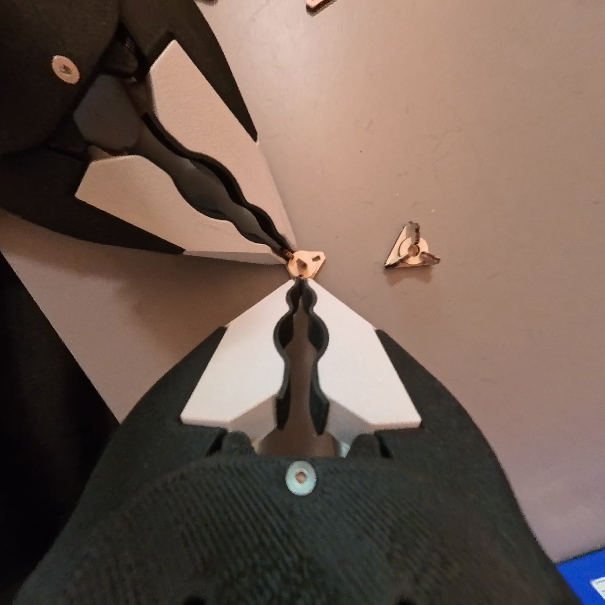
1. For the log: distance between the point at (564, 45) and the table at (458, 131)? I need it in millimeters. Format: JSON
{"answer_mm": 71}
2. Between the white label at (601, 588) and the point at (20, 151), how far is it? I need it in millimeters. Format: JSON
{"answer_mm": 400}
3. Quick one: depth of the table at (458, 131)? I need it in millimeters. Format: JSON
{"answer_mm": 157}
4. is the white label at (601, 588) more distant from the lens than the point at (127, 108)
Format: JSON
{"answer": true}
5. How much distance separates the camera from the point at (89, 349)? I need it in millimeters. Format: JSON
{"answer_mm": 188}
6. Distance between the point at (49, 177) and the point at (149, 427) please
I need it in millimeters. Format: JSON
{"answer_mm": 87}
